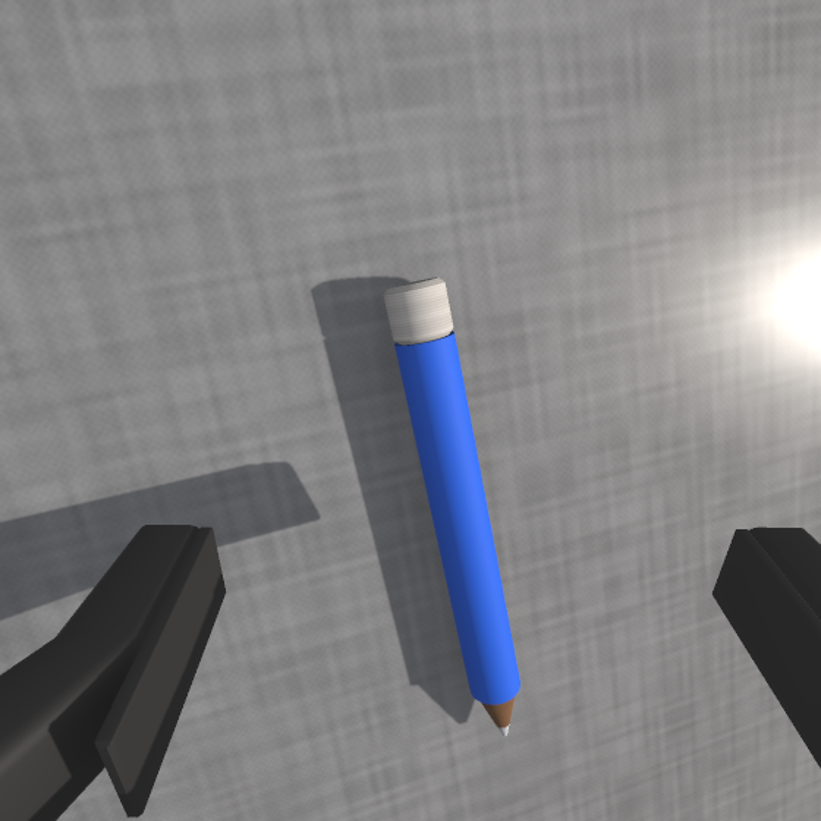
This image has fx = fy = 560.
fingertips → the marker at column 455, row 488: 2.6 cm.
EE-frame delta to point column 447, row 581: 0.1 cm left, 2.9 cm down, 2.4 cm forward.
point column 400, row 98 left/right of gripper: Left.
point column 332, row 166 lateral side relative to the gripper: Left.
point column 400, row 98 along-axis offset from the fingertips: 5.5 cm.
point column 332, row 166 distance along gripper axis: 4.9 cm.
